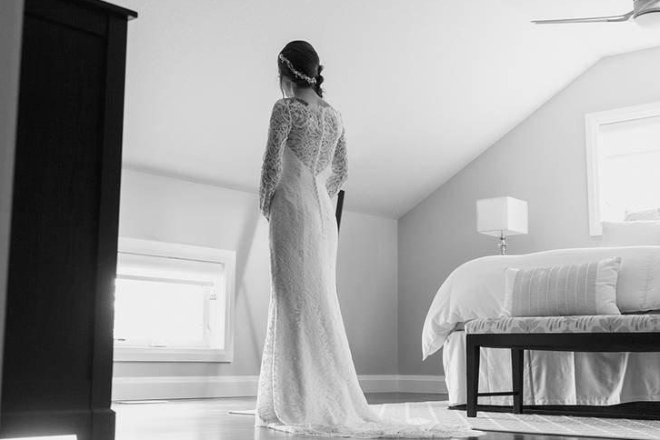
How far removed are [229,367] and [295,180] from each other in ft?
10.1

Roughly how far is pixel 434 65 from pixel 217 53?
173cm

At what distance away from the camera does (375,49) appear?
5.67 m

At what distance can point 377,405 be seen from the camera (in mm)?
5042

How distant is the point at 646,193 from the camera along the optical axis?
6801 millimetres

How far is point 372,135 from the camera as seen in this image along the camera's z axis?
6.50m

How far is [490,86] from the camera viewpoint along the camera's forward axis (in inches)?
261

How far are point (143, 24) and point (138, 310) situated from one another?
199 centimetres

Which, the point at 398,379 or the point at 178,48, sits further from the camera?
the point at 398,379

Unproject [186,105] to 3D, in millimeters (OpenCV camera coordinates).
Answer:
(-895, -713, 5380)

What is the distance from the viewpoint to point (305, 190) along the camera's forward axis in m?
3.35

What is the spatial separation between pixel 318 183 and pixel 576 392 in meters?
1.84

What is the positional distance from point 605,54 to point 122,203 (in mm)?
3998

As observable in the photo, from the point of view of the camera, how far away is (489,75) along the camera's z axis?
6489 mm

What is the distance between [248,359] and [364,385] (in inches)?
49.0

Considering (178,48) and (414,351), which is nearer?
(178,48)

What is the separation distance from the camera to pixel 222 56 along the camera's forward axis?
16.9 ft

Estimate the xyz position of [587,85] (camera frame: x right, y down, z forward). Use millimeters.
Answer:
(2080, -1091, 7062)

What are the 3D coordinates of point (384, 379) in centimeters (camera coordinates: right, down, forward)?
(45, 134, 733)

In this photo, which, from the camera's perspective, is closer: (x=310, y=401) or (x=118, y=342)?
(x=310, y=401)

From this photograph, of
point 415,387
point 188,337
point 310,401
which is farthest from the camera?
point 415,387

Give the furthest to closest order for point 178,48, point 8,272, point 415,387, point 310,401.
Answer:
point 415,387, point 178,48, point 310,401, point 8,272

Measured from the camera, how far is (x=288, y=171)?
3356 millimetres
